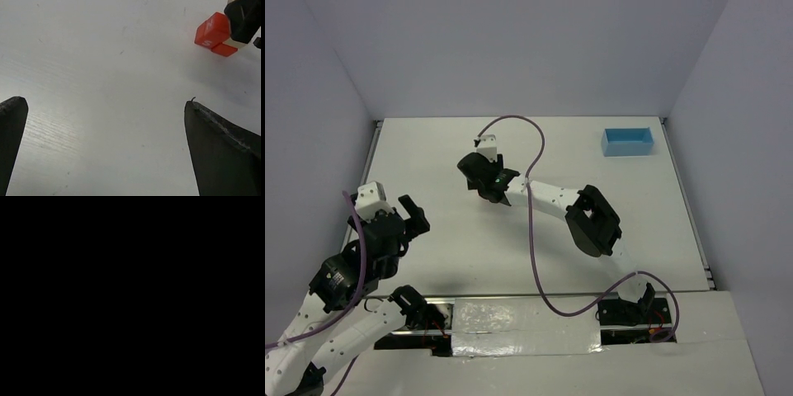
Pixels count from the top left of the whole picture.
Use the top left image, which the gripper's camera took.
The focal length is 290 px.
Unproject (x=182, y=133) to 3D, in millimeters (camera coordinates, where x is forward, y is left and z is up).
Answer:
(425, -73, -49)

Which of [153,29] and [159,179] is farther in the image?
[153,29]

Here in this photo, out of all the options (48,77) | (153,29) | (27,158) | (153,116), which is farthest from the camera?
(153,29)

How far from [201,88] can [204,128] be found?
34.0 centimetres

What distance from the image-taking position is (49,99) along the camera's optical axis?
1.268 ft

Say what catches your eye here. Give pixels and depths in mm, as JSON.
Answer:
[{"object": "red cube", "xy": [212, 30], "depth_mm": 416}]

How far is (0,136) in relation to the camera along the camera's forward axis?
11.9 centimetres

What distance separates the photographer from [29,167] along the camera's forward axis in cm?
36.3

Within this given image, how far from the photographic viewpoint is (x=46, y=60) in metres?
0.396

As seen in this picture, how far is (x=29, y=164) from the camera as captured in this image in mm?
364

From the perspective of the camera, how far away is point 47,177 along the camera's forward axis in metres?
0.367

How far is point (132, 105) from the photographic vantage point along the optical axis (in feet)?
1.361

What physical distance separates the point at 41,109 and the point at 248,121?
0.307 metres

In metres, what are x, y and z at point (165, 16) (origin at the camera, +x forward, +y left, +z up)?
(0.460, -0.056, 0.130)

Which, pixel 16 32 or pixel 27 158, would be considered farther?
pixel 16 32

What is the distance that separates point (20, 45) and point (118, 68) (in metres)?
0.141

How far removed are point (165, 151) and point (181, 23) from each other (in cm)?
20.3

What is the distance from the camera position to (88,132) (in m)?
0.391
